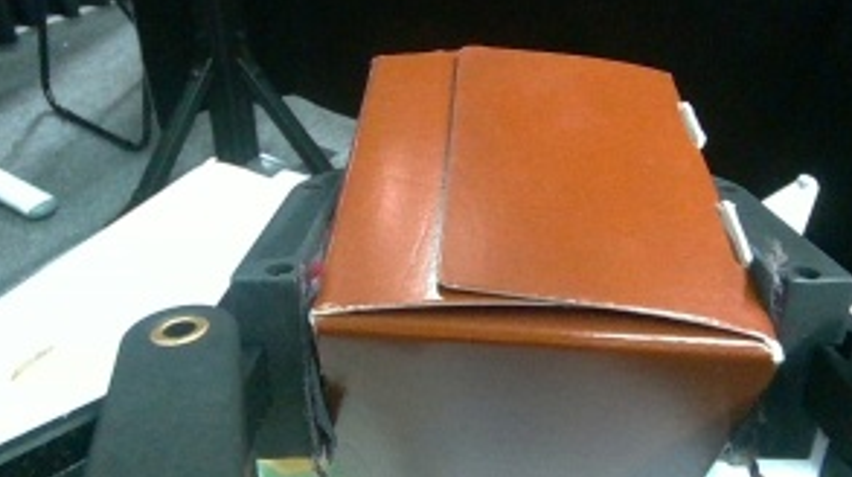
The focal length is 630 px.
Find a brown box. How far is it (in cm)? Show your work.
Location: (545, 335)
Edge pixels: (321, 298), (754, 298)
Size in the image = 754 − 321 = 433 px
Real size ≈ 5.2 cm
Distance from the camera = focal length × real size / size in the image = 630 × 5.2 / 433 = 7.6 cm
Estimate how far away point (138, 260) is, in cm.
49.6
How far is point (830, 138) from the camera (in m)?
1.081
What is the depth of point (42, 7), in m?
1.860
